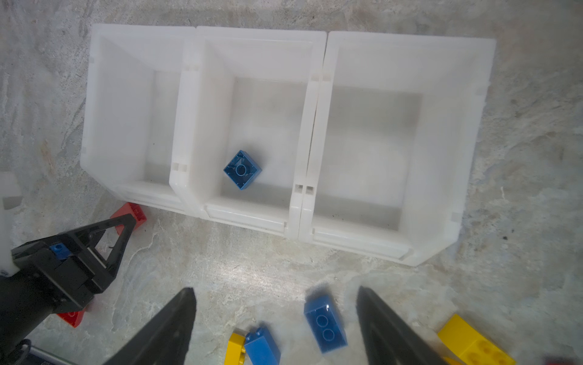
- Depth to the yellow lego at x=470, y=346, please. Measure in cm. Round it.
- 21 cm
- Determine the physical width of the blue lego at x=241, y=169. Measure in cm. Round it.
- 3 cm
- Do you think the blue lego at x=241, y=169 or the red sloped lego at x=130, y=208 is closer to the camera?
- the blue lego
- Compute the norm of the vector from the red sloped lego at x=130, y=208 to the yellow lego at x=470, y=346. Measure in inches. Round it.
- 17 in
